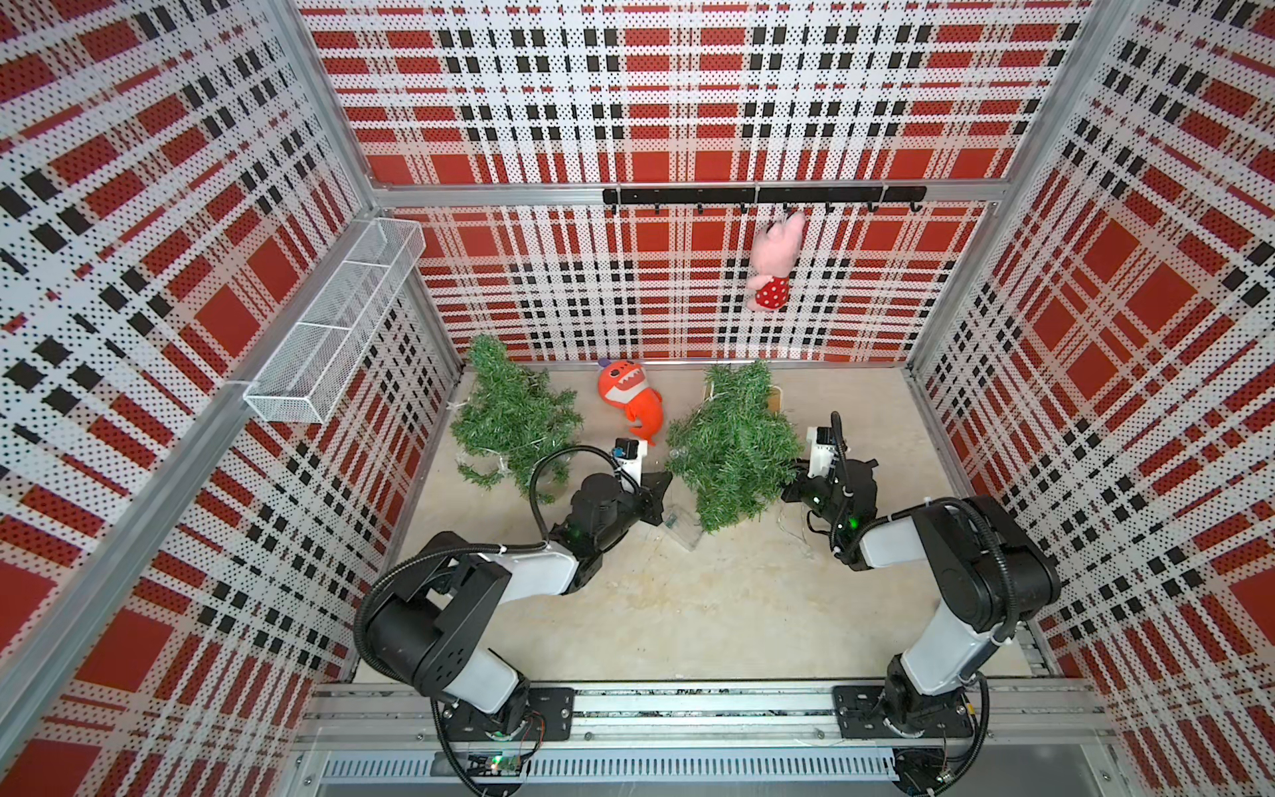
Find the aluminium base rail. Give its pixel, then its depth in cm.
(1038, 744), 75.8 cm
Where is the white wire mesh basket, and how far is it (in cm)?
(382, 255), 90.0 cm
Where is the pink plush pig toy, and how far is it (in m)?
(773, 261), 0.953 m
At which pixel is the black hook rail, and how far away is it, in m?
(870, 194), 0.900 m
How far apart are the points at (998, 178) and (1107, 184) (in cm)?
20.3
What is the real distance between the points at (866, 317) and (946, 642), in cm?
80.5
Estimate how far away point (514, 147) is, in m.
0.863
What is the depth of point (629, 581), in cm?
88.5
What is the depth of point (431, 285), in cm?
108.8
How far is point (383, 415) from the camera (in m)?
0.976
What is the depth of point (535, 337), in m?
1.234
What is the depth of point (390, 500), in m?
0.991
